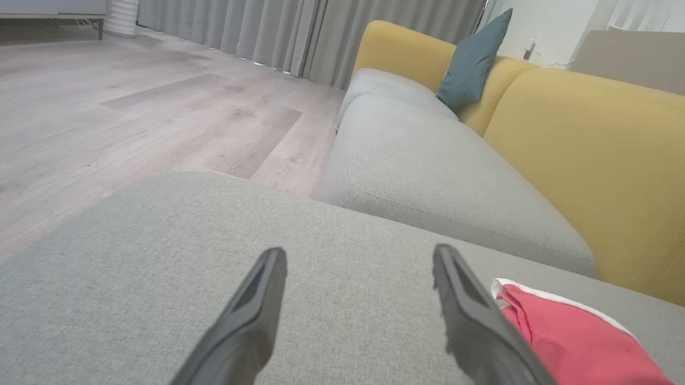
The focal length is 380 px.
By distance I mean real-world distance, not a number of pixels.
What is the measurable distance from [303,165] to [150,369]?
4.681ft

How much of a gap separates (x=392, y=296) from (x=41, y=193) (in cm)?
101.4

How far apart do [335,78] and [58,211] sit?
3147 millimetres

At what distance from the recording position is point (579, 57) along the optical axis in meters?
1.708

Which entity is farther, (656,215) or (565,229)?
(565,229)

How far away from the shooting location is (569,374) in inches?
9.25

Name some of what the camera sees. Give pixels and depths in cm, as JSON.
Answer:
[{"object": "teal throw pillow", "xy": [473, 63], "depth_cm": 184.3}]

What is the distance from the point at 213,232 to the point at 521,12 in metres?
2.850

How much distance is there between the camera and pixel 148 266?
0.301 metres

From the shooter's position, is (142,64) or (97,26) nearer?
(142,64)

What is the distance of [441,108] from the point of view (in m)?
1.869

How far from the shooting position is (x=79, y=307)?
0.822 feet

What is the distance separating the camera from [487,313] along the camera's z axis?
0.076 m

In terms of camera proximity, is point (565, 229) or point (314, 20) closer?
point (565, 229)

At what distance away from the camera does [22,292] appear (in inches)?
10.10

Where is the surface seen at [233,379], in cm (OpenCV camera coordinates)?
(-1.9, 3.3, 6.5)

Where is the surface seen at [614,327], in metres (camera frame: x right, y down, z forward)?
(0.213, 0.105, 0.274)

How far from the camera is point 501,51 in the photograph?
8.859 feet
